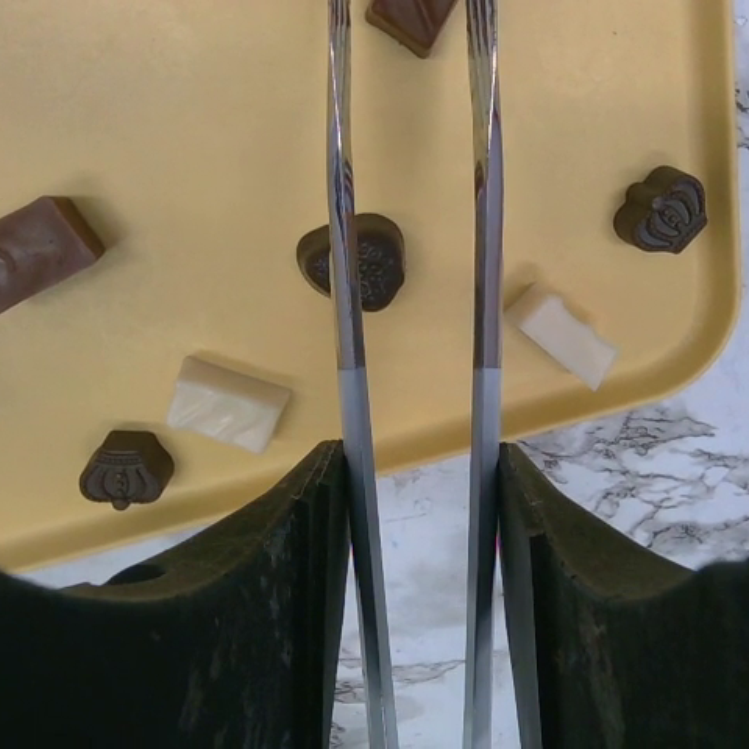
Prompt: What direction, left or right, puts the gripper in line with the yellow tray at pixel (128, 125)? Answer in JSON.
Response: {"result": "left"}

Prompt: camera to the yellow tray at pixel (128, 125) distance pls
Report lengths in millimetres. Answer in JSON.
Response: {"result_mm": 172}

